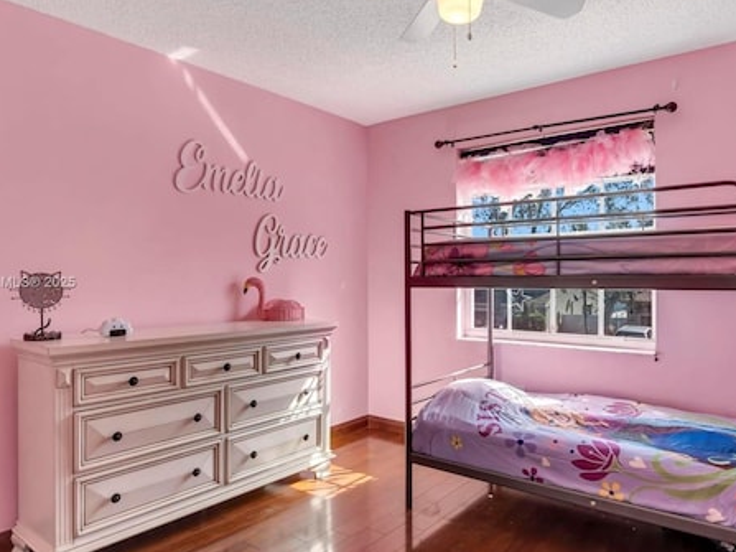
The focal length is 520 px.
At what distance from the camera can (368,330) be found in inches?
182

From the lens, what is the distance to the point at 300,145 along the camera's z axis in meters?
4.09

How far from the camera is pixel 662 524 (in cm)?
218

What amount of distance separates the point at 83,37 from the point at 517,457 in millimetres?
3183

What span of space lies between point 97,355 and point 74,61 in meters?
1.60

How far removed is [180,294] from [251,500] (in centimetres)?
132

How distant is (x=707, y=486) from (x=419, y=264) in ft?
5.60

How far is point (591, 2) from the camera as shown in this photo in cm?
254

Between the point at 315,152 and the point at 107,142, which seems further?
the point at 315,152

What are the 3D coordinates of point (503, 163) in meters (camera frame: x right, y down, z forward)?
(1.00, -0.82, 3.84)

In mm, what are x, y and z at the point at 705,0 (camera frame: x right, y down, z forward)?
(1649, -1340, 2504)

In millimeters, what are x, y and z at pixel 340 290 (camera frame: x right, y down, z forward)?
(-226, 125, 4385)

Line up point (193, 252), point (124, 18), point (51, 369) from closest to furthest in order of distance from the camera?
point (51, 369) < point (124, 18) < point (193, 252)

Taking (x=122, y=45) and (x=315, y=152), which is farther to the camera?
(x=315, y=152)

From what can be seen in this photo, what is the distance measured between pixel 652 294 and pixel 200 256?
291 cm

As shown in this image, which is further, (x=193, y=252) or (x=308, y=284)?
(x=308, y=284)

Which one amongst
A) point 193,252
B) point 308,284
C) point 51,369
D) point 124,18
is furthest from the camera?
point 308,284

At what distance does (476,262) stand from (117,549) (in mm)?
2269

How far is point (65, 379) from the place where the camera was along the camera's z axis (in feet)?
7.64

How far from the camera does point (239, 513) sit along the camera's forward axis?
298 cm

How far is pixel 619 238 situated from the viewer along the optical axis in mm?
2271

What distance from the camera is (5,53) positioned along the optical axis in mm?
2654

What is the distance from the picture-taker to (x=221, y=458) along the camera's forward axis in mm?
2901
